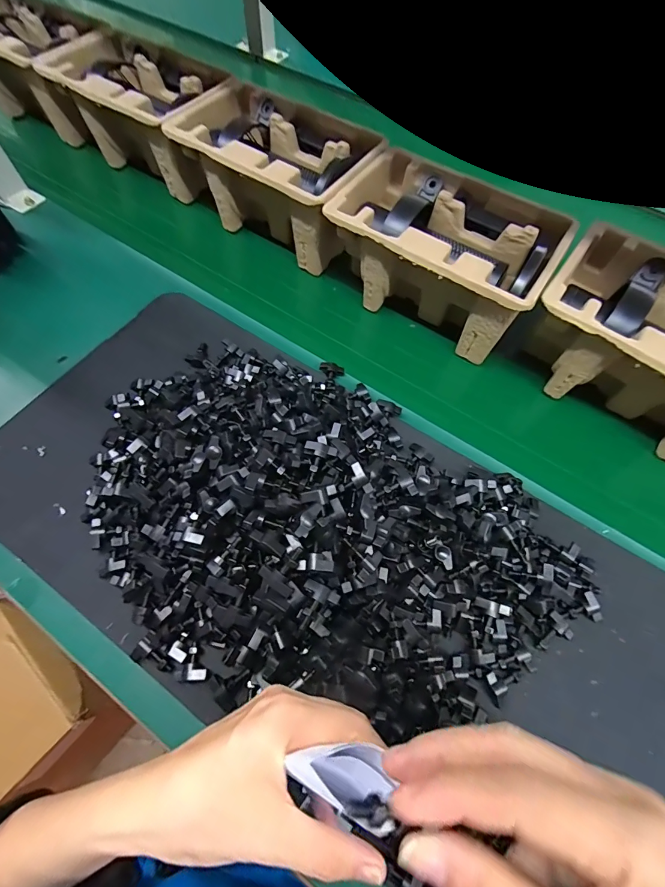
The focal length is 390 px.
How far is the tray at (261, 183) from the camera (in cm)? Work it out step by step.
Edge pixels: (162, 127), (332, 196)
Actual span ≈ 22.8 cm
Span in pixels = √((332 - 162)² + (196 - 127)²) = 183 px
Depth = focal length × actual span / span in pixels = 390 × 22.8 / 183 = 48.6 cm
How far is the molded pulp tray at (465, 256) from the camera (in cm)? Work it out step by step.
Edge pixels: (333, 196), (537, 301)
Actual span ≈ 25.3 cm
Span in pixels = √((537 - 333)² + (301 - 196)²) = 229 px
Depth = focal length × actual span / span in pixels = 390 × 25.3 / 229 = 43.1 cm
